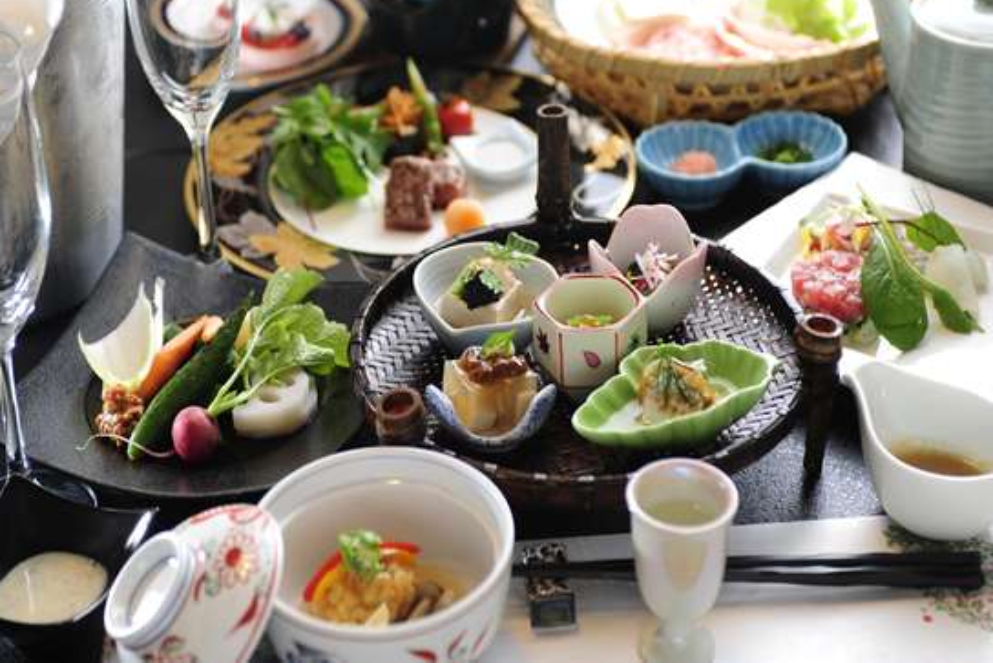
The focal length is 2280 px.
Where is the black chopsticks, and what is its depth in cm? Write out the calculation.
Pixel: (805, 568)
Edges: (513, 568), (981, 568)
Size in pixels = 981 - 513 = 468 px
Actual size ≈ 21.5 cm
Distance = focal length × actual size / size in pixels = 2280 × 21.5 / 468 = 104.7 cm
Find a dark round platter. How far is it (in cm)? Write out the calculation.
Pixel: (557, 446)
Edges: (356, 373), (798, 373)
Size in pixels = 798 - 356 = 442 px
Actual size ≈ 22.0 cm
Distance = focal length × actual size / size in pixels = 2280 × 22.0 / 442 = 113.5 cm
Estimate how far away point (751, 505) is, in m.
1.108
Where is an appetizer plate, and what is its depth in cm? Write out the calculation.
Pixel: (369, 86)
Edges: (187, 199), (621, 123)
Size in pixels = √((621 - 187)² + (199 - 123)²) = 441 px
Actual size ≈ 26.4 cm
Distance = focal length × actual size / size in pixels = 2280 × 26.4 / 441 = 136.5 cm
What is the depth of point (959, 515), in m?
1.056
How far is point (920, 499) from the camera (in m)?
1.056
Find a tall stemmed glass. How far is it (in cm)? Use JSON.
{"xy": [185, 0], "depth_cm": 122.5}
